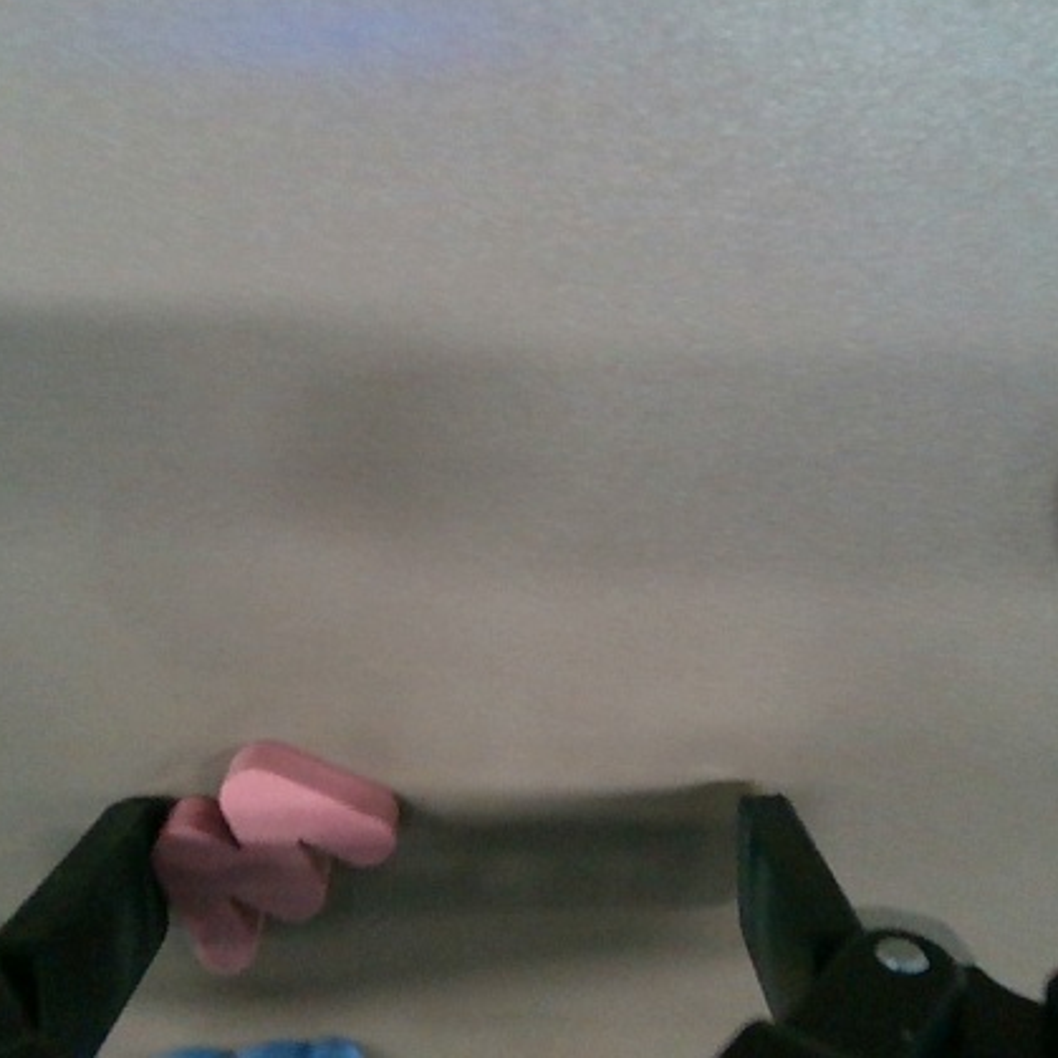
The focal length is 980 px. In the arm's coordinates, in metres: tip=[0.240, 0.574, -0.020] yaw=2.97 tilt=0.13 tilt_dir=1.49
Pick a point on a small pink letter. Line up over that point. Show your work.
Small pink letter: at (268, 849)
Spot straight below the gripper: (453, 811)
Gap right in the picture ≈ -0.025 m
Gap up in the picture ≈ 0.010 m (measured in the arm's xy plane; from this camera angle, the point appears below the landing spot)
Picture right, in the arm's axes = (cos(yaw), sin(yaw)) = (cos(2.97), sin(2.97)) = (-0.985, 0.171)
Picture up, in the arm's axes = (-sin(yaw), cos(yaw)) = (-0.171, -0.985)
Move = gap right × picture right + gap up × picture up = -0.025 × (-0.985, 0.171) + 0.010 × (-0.171, -0.985) = (0.023, -0.014) m
New position = tip + move = (0.240, 0.574) + (0.023, -0.014) = (0.263, 0.560) m
Length of the move = √(0.023² + (-0.014)²) = 0.027 m
Lined up already (within 0.02 m)? 0.027 ≥ 0.02, so no
